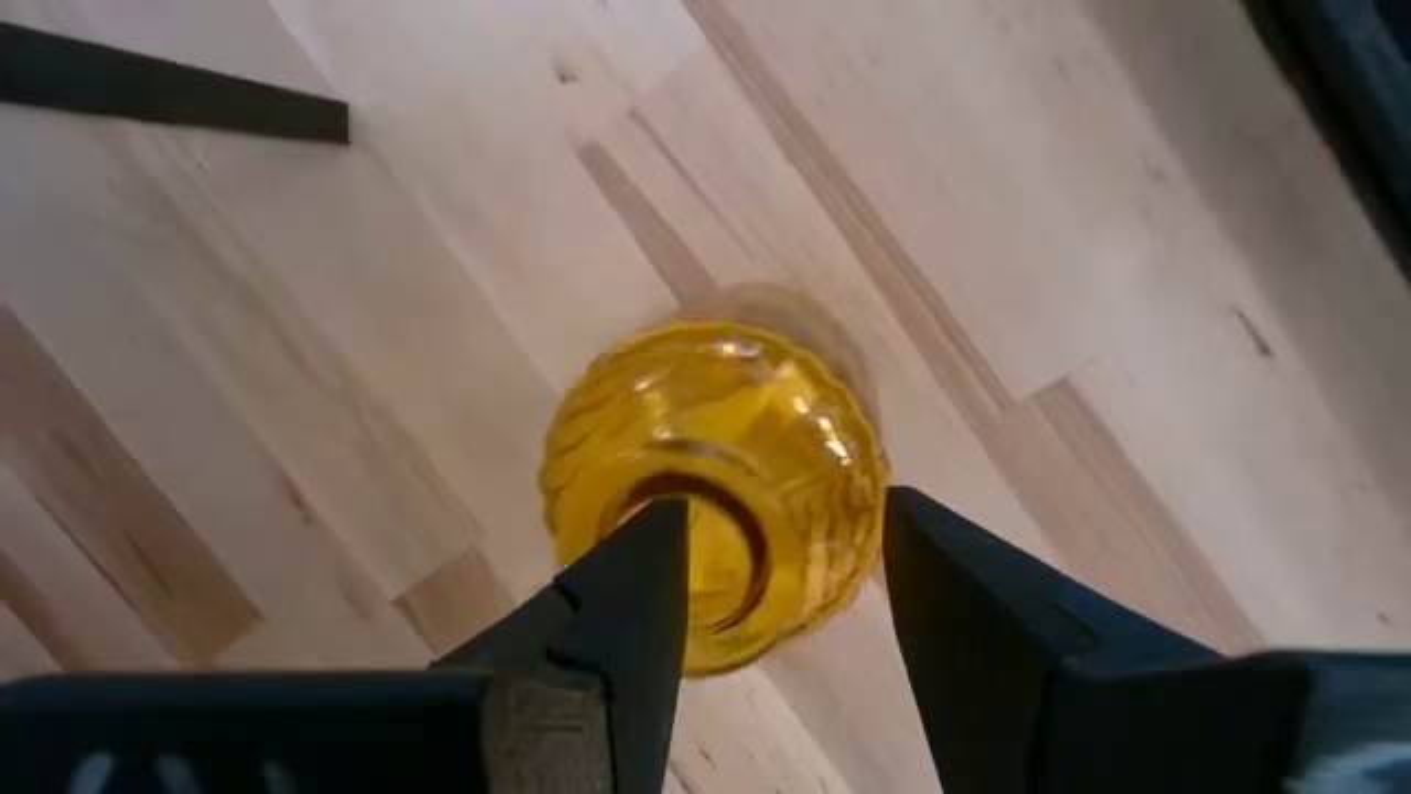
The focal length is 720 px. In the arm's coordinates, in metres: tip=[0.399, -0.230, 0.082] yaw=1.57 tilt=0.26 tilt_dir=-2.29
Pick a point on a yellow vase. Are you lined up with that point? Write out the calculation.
Yellow vase: pixel (717, 415)
Where the gripper would land: (790, 519)
Offset right in the picture ≈ -0.011 m
Offset up in the picture ≈ 0.016 m
Picture right, in the arm's axes = (cos(yaw), sin(yaw)) = (cos(1.57), sin(1.57)) = (0.001, 1.000)
Picture up, in the arm's axes = (-sin(yaw), cos(yaw)) = (-1.000, 0.001)
Move = offset right · picture right + offset up · picture up = -0.011 · (0.001, 1.000) + 0.016 · (-1.000, 0.001) = (-0.016, -0.011) m
Target = tip + move = (0.399, -0.230) + (-0.016, -0.011) = (0.383, -0.241) m
Length of the move = √((-0.016)² + (-0.011)²) = 0.019 m
Lined up (within 0.02 m)? 0.019 < 0.02, so yes
